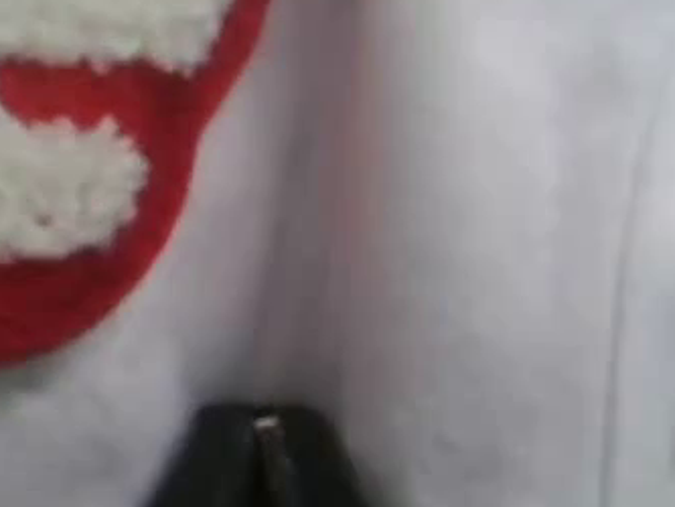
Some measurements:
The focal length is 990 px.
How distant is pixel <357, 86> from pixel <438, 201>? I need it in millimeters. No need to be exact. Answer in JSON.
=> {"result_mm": 16}
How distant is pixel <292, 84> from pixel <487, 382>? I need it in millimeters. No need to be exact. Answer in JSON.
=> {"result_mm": 41}
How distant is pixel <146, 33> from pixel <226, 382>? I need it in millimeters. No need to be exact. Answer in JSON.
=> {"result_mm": 41}
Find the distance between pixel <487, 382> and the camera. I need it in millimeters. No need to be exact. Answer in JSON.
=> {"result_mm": 119}
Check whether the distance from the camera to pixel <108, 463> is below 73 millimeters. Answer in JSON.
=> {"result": false}
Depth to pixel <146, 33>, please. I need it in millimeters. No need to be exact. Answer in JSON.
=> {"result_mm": 103}
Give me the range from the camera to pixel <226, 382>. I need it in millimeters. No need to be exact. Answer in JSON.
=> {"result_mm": 117}
